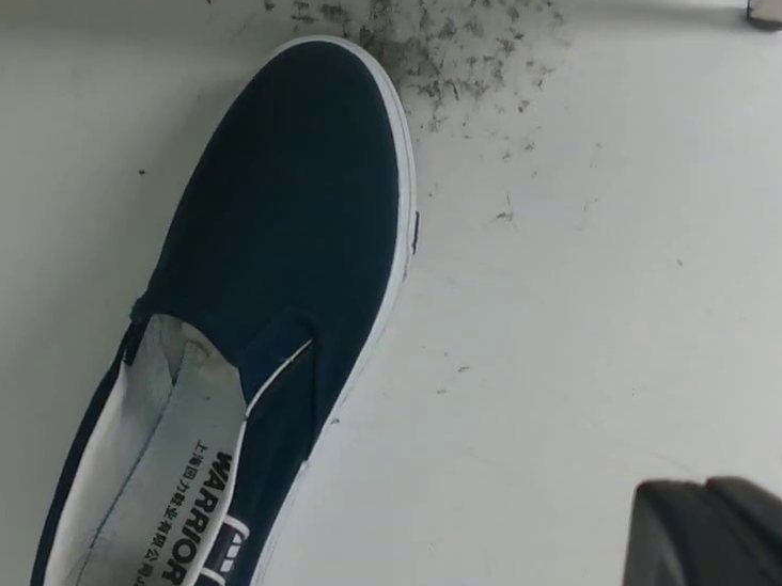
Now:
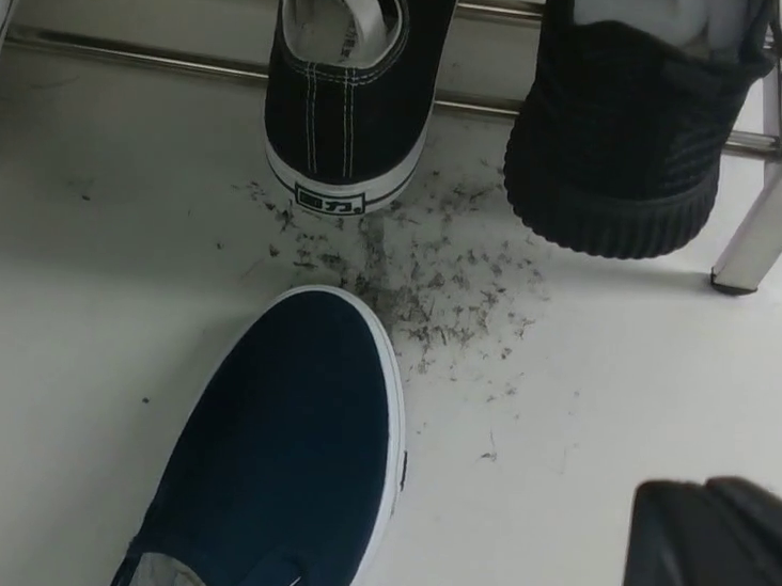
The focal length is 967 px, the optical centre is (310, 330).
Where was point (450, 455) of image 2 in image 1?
[464, 215]
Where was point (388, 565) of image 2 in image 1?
[401, 328]
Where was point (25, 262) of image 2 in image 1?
[0, 26]
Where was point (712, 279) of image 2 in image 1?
[747, 13]
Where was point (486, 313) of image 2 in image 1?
[502, 62]
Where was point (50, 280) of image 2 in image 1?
[30, 45]
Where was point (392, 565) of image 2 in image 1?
[405, 328]
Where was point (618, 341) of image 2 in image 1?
[643, 86]
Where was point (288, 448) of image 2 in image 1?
[294, 209]
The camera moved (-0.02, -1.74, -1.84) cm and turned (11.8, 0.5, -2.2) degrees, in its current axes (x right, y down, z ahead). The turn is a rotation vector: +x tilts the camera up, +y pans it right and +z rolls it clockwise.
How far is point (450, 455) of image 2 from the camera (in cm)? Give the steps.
In image 1: (464, 215)
Lens distortion: small
With the camera's turn undone = (464, 215) rotated by (-11.8, -0.5, 2.2) degrees = (455, 421)
Disparity in y = 421 - 455 = -34 px
Pixels from centre = 421 - 330 = 91 px
Depth = (focal length × move down - pixels from centre × move ahead) / disparity = (967 × (-1.74) - 91 × (-1.84)) / (-34) = (-1682.58 - (-167.44)) / (-34) = -1515.14 / (-34) = 44.6 cm
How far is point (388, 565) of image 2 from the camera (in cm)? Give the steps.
In image 1: (401, 328)
Lens distortion: small
With the camera's turn undone = (401, 328) rotated by (-11.8, -0.5, 2.2) degrees = (390, 533)
Disparity in y = 533 - 565 = -32 px
Pixels from centre = 533 - 330 = 203 px
Depth = (focal length × move down - pixels from centre × move ahead) / disparity = (967 × (-1.74) - 203 × (-1.84)) / (-32) = (-1682.58 - (-373.52)) / (-32) = -1309.06 / (-32) = 40.9 cm
